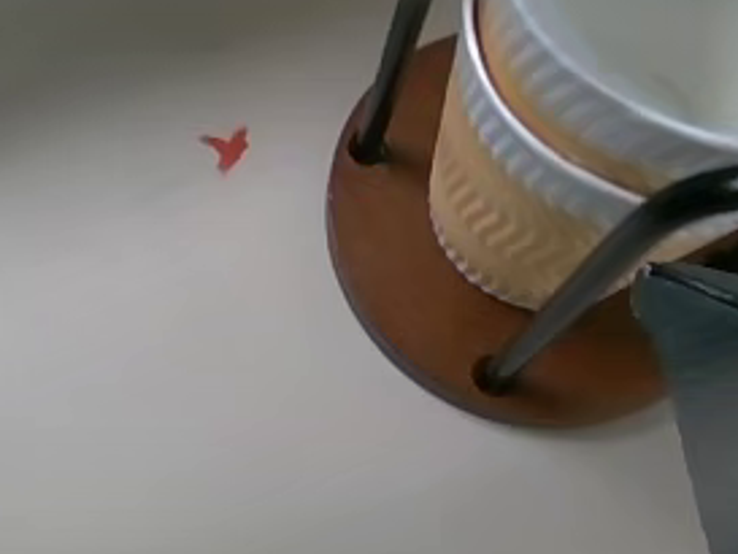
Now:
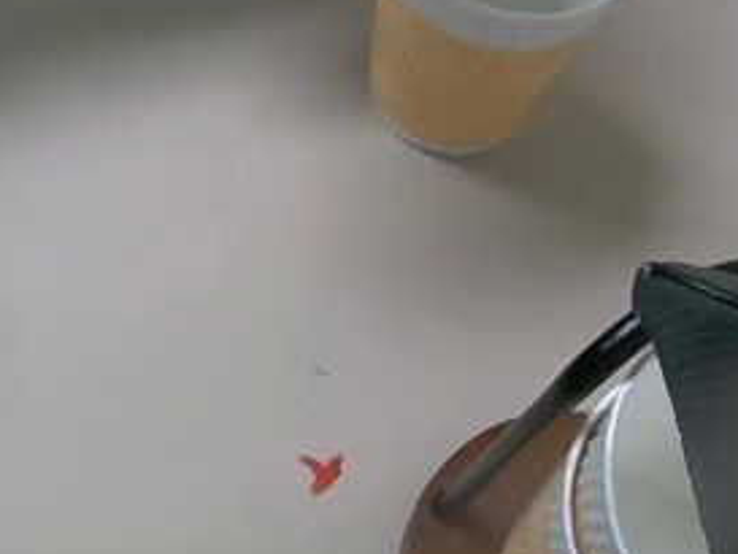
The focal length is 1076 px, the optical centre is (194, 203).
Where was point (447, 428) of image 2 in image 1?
[354, 79]
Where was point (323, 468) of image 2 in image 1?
[227, 145]
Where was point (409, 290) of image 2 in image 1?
out of view
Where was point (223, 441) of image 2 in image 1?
[114, 142]
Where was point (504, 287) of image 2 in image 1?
out of view
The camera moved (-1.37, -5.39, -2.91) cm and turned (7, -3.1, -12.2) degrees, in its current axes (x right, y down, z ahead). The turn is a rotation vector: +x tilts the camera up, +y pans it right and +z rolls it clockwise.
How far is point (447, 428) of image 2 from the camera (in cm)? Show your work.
In image 1: (354, 79)
Lens distortion: small
Corrected for the turn = (354, 79) rotated by (-7, 3.1, 12.2) degrees = (422, 252)
Disparity in y = 252 - 428 = -176 px
Pixels from centre = 252 - 203 = 49 px
Depth = (focal length × move down - pixels from centre × move ahead) / disparity = (1076 × (-5.39) - 49 × (-2.91)) / (-176) = (-5799.64 - (-142.59)) / (-176) = -5657.05 / (-176) = 32.1 cm
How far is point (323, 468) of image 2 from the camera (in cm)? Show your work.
In image 1: (227, 145)
Lens distortion: small
Corrected for the turn = (227, 145) rotated by (-7, 3.1, 12.2) degrees = (283, 290)
Disparity in y = 290 - 468 = -178 px
Pixels from centre = 290 - 203 = 87 px
Depth = (focal length × move down - pixels from centre × move ahead) / disparity = (1076 × (-5.39) - 87 × (-2.91)) / (-178) = (-5799.64 - (-253.17)) / (-178) = -5546.47 / (-178) = 31.2 cm
